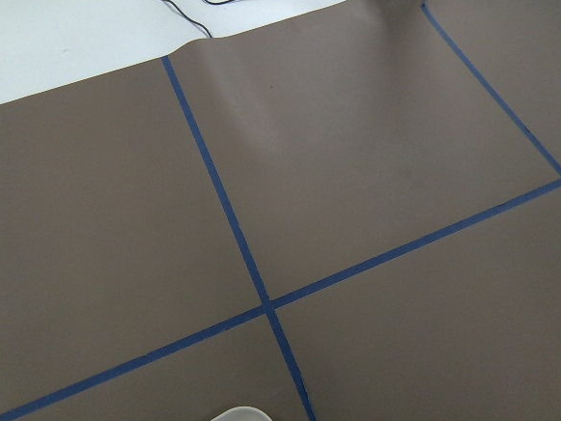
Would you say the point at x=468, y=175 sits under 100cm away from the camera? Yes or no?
yes

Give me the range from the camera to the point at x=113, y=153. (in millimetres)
572

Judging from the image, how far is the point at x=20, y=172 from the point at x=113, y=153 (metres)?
0.113

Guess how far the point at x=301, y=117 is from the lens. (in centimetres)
59.5

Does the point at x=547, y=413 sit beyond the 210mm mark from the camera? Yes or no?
yes

